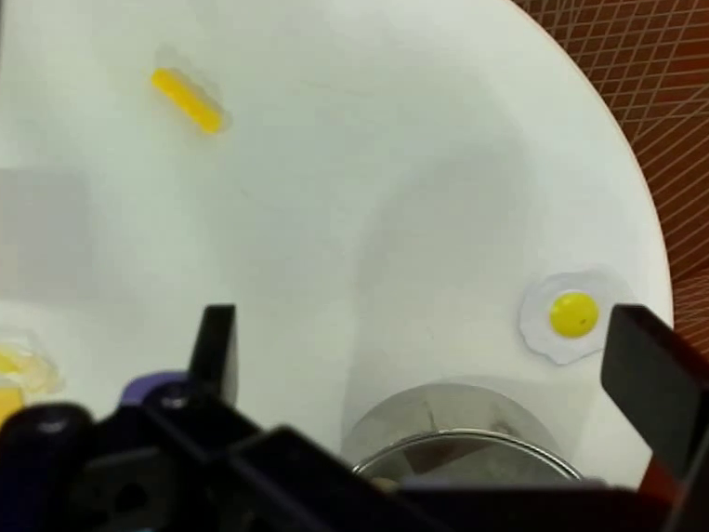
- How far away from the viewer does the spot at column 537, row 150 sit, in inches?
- About 17.9 in.
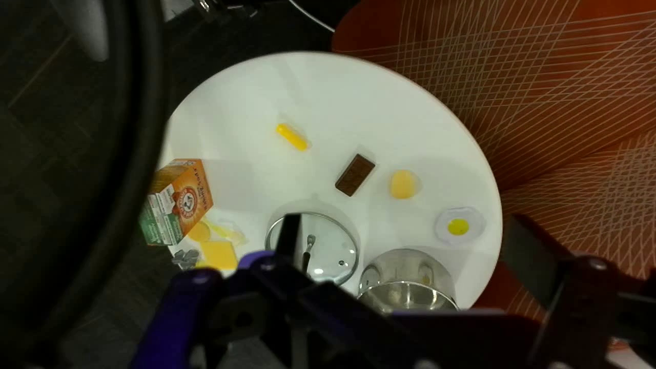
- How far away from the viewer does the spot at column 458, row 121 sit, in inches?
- About 20.8 in.
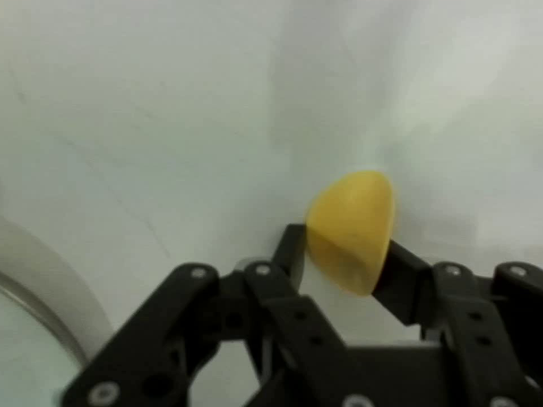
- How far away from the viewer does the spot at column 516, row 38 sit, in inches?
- About 6.0 in.
